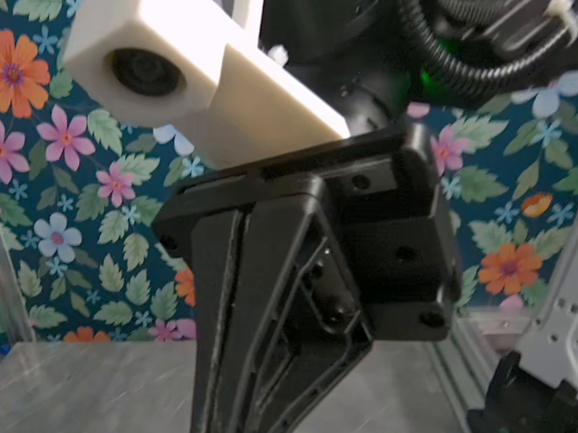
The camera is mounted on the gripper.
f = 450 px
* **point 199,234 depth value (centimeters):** 15.6
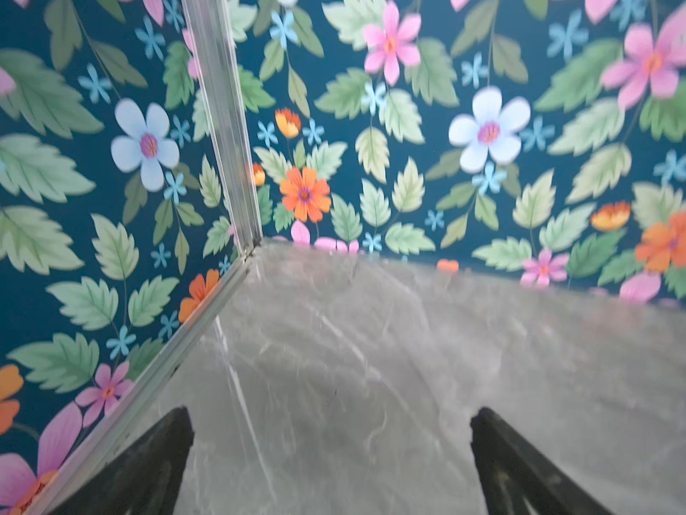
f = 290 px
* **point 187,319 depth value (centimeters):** 41.3
